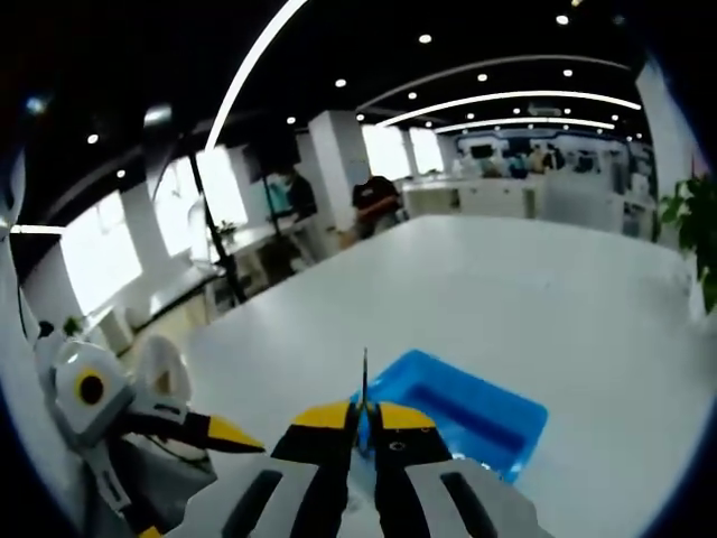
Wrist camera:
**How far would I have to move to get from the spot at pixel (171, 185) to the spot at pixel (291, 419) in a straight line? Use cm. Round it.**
410 centimeters

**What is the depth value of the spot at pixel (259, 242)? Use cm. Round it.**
195 centimeters

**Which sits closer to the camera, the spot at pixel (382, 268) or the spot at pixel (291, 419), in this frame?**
the spot at pixel (291, 419)

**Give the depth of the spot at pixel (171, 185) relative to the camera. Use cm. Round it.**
257 centimeters

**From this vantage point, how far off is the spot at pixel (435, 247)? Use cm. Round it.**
70 centimeters

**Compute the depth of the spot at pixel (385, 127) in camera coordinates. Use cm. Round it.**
424 centimeters

